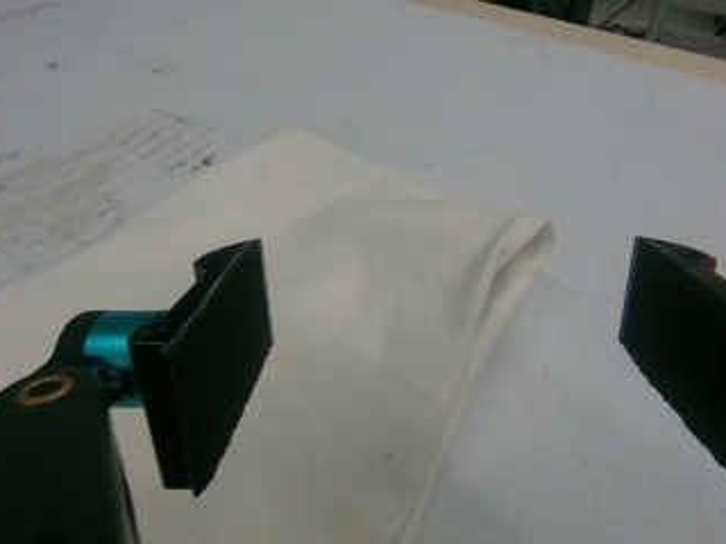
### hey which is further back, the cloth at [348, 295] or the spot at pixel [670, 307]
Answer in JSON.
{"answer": "cloth at [348, 295]"}

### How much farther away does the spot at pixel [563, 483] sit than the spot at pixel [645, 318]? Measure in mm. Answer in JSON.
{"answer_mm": 56}

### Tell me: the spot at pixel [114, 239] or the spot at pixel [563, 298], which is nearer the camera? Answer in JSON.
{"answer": "spot at pixel [563, 298]"}

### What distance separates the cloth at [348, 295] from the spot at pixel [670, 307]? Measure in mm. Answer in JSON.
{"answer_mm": 133}

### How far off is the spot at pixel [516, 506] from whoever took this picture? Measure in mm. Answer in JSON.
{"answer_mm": 146}

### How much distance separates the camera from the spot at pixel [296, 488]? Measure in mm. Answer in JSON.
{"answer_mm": 153}

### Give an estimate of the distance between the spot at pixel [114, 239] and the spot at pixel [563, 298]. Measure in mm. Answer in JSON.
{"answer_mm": 200}

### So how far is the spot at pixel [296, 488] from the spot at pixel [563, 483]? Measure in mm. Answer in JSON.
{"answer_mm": 83}

